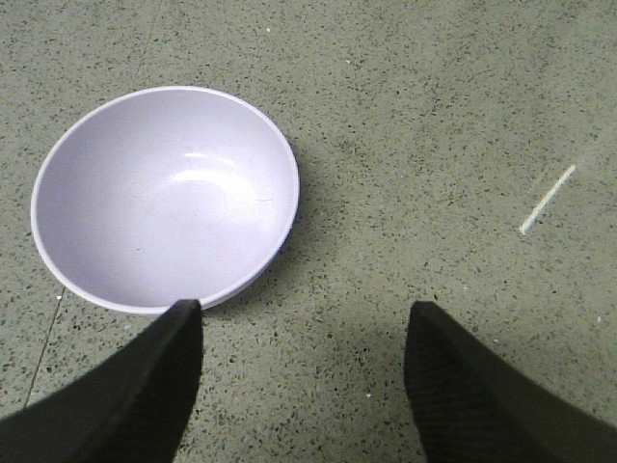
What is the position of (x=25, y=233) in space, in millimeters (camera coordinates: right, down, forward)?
(-174, 11, 295)

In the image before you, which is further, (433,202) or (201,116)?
(433,202)

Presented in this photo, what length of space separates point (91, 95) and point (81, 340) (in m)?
0.18

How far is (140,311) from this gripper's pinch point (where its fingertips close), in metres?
0.12

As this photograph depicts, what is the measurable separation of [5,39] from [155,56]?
12.0 cm

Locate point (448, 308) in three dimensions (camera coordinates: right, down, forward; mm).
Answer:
(82, 55, 284)

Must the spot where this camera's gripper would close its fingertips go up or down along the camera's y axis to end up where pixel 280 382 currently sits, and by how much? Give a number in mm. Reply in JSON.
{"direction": "down", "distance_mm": 60}

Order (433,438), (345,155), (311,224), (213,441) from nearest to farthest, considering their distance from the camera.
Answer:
(433,438) < (213,441) < (311,224) < (345,155)

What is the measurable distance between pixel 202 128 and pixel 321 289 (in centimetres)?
12.2

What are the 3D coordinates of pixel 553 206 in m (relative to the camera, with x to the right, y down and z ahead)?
(0.162, -0.006, 0.320)

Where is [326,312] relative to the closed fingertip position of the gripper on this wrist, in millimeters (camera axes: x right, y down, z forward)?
(10, 26, 159)

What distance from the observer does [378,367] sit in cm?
26.5

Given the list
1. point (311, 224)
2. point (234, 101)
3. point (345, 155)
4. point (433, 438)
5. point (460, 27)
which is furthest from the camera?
point (460, 27)

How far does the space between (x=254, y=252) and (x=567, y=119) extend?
0.26 metres

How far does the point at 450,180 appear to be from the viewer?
327mm

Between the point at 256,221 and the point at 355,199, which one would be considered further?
the point at 355,199

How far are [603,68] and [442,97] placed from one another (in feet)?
0.45

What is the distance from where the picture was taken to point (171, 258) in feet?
0.91

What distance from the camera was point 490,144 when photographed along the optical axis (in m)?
0.34

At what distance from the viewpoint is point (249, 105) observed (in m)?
0.27

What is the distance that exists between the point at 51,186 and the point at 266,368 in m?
0.15

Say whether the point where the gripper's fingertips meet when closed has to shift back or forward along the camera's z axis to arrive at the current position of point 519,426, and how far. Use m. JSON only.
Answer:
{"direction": "back", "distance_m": 0.053}

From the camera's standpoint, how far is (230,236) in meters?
0.29

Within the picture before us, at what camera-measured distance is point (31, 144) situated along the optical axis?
329 mm

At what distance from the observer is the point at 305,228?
0.30 m

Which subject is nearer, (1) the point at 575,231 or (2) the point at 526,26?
(1) the point at 575,231

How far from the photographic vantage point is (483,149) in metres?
0.34
